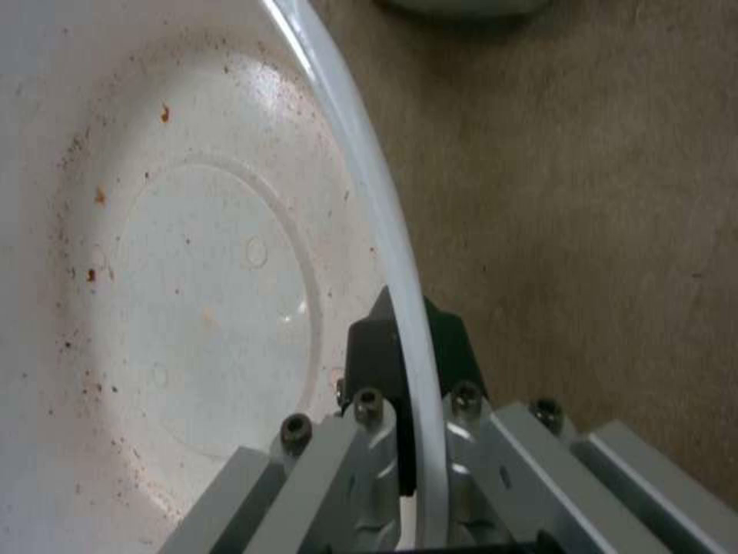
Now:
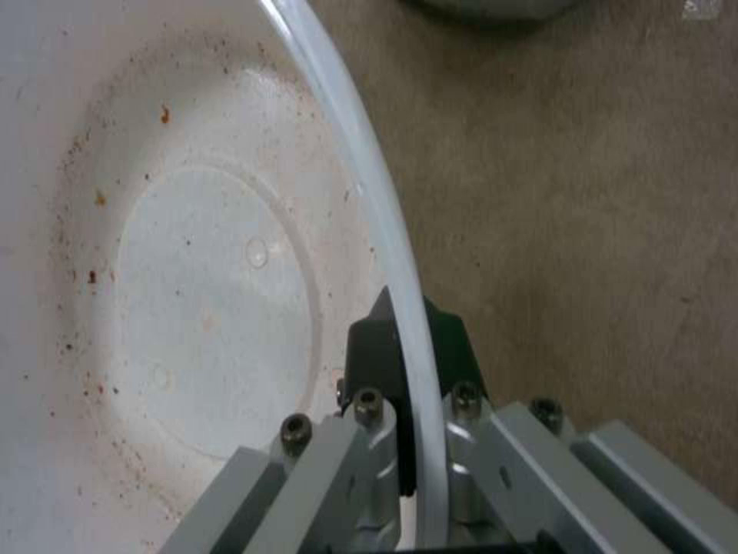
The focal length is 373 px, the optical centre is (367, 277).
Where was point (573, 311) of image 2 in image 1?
[584, 301]
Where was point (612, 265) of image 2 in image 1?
[619, 249]
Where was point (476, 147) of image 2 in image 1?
[472, 149]
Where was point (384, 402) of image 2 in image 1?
on the gripper
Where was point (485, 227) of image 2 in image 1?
[488, 228]
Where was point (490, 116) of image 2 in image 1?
[485, 116]
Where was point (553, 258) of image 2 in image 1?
[559, 250]
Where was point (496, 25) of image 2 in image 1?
[483, 24]
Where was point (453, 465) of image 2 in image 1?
moved
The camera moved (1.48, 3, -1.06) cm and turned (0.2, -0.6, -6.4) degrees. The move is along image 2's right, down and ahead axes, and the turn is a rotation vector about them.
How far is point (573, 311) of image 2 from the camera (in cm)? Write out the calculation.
Match in image 1: (584, 301)
Lens distortion: small, but non-square pixels can throw off triangulation
Depth: about 61.5 cm
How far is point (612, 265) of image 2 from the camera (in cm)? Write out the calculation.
Match in image 1: (619, 249)
Lens distortion: small
Without the rotation = (619, 249) rotated by (-0.2, 0.6, 6.4) degrees = (626, 279)
Parallax in x = 626 - 612 = 14 px
Pixels from centre = 626 - 367 = 259 px
Depth = (focal length * move right - pixels from centre * move ahead) / parallax = (373 * 1.48 - 259 * (-1.06)) / 14 = (552.04 - (-274.54)) / 14 = 826.58 / 14 = 59.0 cm
